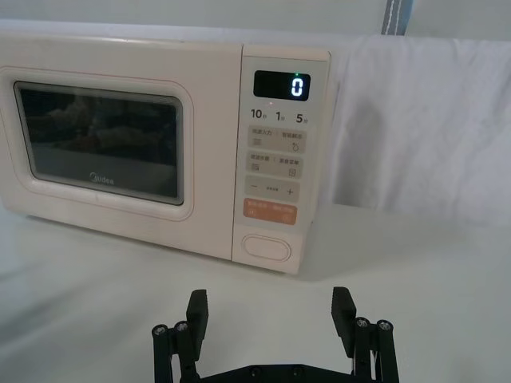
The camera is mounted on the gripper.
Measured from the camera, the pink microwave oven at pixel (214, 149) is 33.1 cm away.
